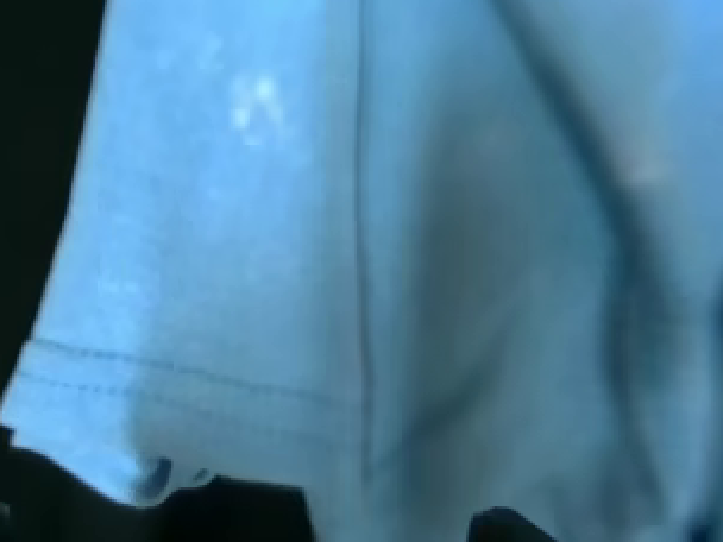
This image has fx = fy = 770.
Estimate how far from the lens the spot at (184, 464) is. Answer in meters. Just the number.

0.128

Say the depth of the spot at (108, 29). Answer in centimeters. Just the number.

12.3

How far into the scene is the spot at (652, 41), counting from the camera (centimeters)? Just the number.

11.5

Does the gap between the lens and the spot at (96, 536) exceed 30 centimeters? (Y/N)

N

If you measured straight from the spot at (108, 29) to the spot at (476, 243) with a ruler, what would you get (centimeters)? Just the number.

6.9

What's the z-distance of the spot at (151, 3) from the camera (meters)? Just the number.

0.122

